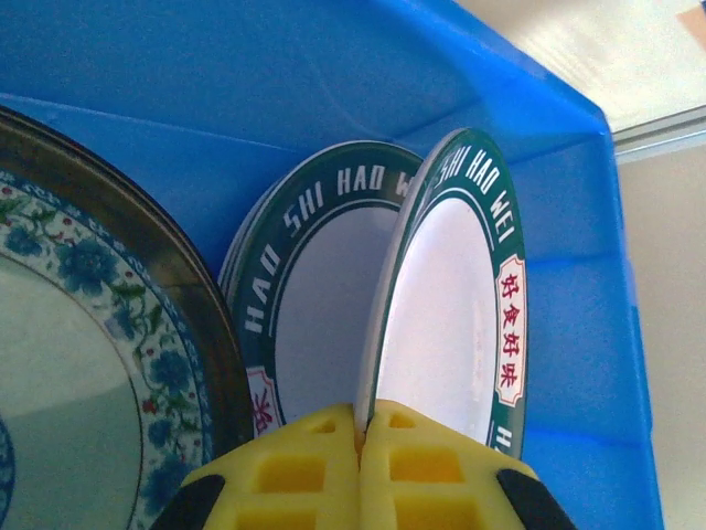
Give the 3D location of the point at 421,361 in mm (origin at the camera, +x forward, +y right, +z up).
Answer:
(163, 26, -37)

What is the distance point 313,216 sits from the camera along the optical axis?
170 millimetres

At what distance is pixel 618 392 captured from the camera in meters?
0.218

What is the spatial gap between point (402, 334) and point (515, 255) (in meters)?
0.090

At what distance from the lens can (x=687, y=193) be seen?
1.880 feet

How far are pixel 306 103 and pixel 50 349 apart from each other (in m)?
0.105

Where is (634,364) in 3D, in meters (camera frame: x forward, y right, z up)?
(0.214, 0.140, -0.050)

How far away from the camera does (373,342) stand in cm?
8.4

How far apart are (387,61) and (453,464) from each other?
0.365 ft

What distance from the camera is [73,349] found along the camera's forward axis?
0.337 feet

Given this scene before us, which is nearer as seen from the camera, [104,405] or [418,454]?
[418,454]

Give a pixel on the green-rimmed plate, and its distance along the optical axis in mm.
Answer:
(452, 309), 180 mm

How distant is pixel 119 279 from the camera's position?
11.0 cm

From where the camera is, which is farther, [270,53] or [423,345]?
[423,345]

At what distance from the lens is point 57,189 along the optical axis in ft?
0.325

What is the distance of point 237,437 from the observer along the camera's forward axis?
0.391 feet

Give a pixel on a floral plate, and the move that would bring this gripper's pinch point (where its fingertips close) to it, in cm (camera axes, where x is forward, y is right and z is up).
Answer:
(66,332), offset (0.9, -7.0, 1.9)

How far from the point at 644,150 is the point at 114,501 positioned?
0.715 metres

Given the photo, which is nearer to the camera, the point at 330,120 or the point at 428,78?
the point at 428,78

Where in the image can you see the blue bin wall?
(221, 99)
